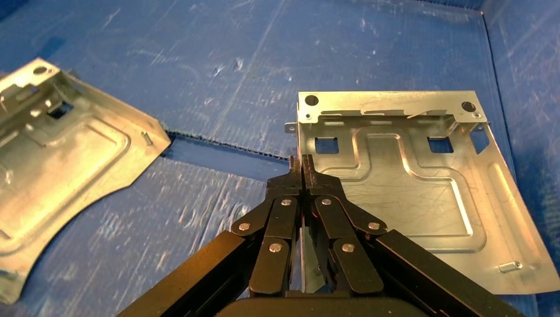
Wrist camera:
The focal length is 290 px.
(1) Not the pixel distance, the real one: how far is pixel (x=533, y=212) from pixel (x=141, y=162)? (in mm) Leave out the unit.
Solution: 233
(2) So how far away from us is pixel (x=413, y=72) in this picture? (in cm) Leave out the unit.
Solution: 22.5
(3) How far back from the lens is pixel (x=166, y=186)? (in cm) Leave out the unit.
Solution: 17.0
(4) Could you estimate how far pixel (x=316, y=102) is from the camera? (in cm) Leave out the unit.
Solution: 17.2
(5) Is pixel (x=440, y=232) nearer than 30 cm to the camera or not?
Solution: yes
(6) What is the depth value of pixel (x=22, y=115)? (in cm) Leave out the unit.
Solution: 18.2
